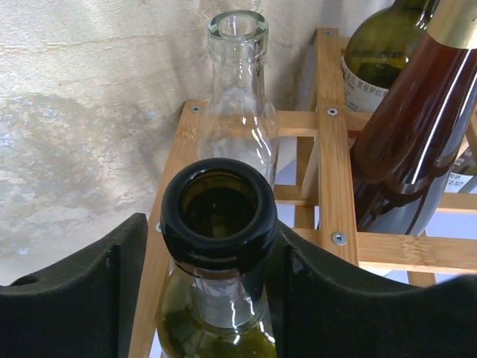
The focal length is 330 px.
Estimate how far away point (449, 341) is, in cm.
3.9
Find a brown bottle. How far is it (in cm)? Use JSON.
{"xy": [420, 126], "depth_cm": 17.3}
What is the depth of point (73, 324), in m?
0.066
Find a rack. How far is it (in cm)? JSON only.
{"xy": [330, 149], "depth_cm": 22.3}
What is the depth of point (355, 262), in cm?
17.8
